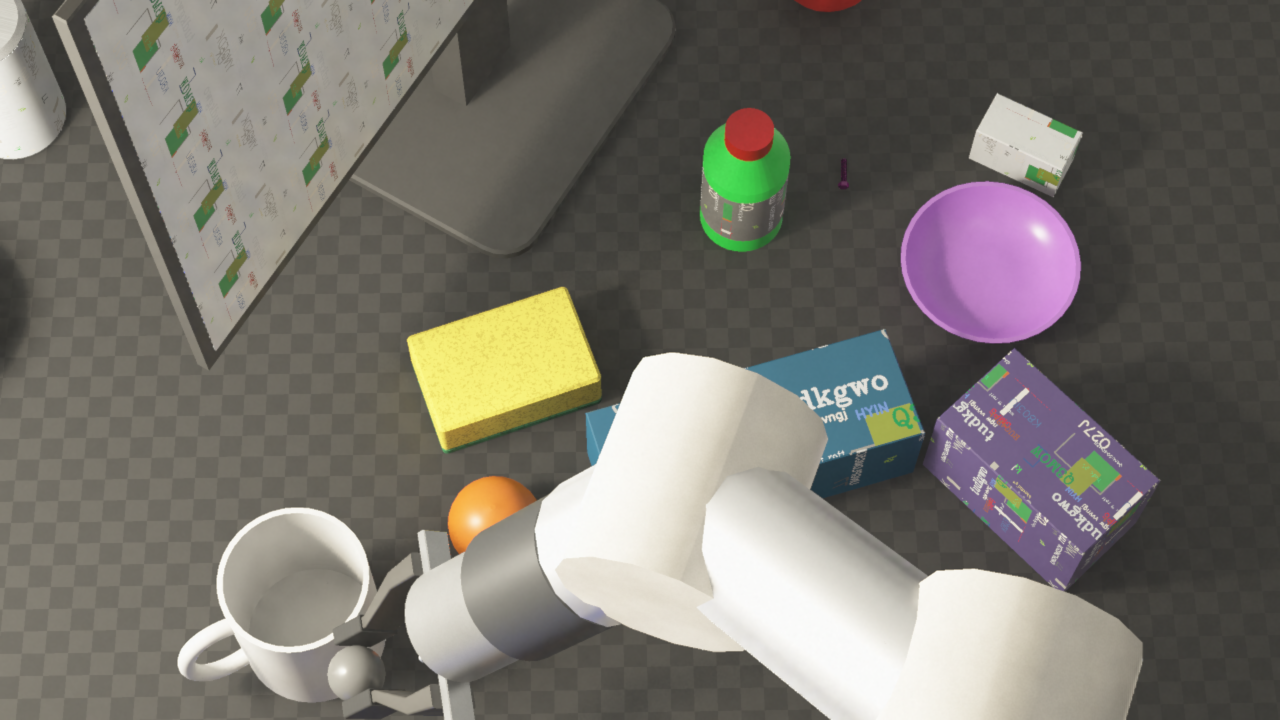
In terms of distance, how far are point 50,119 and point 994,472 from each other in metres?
0.650

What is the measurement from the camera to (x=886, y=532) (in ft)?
4.749

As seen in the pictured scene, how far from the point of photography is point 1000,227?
1526 millimetres

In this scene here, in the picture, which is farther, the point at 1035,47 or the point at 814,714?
the point at 1035,47

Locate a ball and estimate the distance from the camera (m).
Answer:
(355, 671), 1.248 m

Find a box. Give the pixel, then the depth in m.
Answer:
(1038,470), 1.383 m

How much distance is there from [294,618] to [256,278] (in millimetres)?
216

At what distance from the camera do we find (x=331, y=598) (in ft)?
4.674

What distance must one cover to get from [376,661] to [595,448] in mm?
219

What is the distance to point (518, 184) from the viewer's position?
153.2 cm

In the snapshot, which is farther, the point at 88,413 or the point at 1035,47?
the point at 1035,47

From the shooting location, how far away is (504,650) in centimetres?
114.7

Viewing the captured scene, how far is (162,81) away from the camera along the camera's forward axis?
43.88 inches

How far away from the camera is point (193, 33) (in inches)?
44.05

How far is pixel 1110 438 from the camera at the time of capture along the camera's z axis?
4.565 ft

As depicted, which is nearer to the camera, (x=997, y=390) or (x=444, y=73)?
(x=997, y=390)

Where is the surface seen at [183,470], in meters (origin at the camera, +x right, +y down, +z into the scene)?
(-0.284, 0.069, 1.462)

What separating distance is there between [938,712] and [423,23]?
62.0 cm

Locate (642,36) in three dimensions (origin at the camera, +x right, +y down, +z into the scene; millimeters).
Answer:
(2, -217, 1577)
